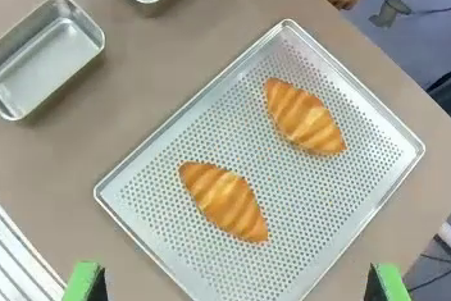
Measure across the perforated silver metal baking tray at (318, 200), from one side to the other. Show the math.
Physical size ≈ 30.8 cm
Edge pixels: (188, 102), (340, 254)
Size in pixels = √((340 − 188)² + (254 − 102)²) = 215 px
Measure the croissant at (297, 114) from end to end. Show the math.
Physical size ≈ 14.3 cm
Edge pixels: (265, 82), (336, 153)
Size in pixels = √((336 − 265)² + (153 − 82)²) = 100 px
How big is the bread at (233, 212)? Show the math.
Physical size ≈ 12.4 cm
Edge pixels: (203, 163), (252, 243)
Size in pixels = √((252 − 203)² + (243 − 163)²) = 94 px
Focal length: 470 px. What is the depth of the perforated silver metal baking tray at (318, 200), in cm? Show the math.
Distance = focal length × physical size / size in pixels = 470 × 30.8 / 215 = 67.3 cm
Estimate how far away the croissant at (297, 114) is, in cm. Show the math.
Distance = focal length × physical size / size in pixels = 470 × 14.3 / 100 = 67.2 cm
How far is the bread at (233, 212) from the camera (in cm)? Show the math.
Distance = focal length × physical size / size in pixels = 470 × 12.4 / 94 = 62.0 cm
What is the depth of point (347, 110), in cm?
70.0
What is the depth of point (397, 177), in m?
0.68
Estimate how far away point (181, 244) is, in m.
0.61
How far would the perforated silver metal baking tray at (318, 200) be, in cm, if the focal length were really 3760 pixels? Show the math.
Distance = focal length × physical size / size in pixels = 3760 × 30.8 / 215 = 538.6 cm
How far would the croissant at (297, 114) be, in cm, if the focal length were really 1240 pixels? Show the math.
Distance = focal length × physical size / size in pixels = 1240 × 14.3 / 100 = 177.3 cm
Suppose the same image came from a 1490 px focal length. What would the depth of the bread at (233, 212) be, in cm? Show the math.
Distance = focal length × physical size / size in pixels = 1490 × 12.4 / 94 = 196.6 cm
